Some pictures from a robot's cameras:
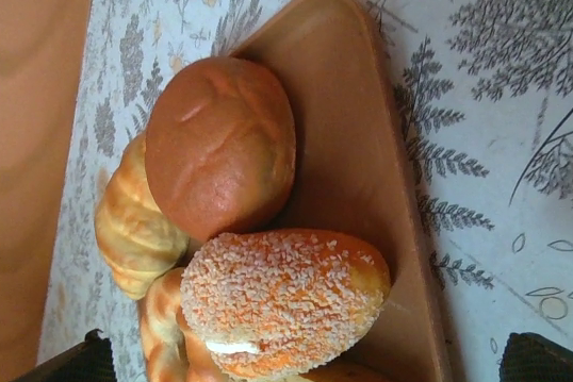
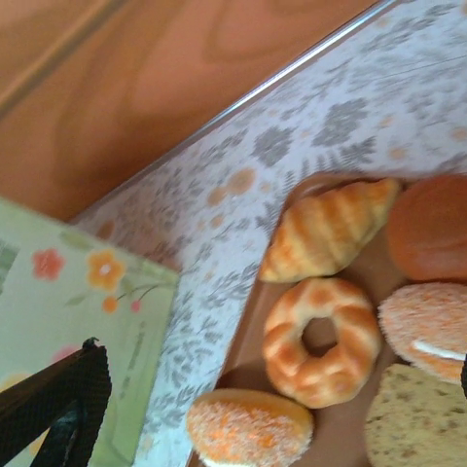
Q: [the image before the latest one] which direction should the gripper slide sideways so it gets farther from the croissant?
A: right
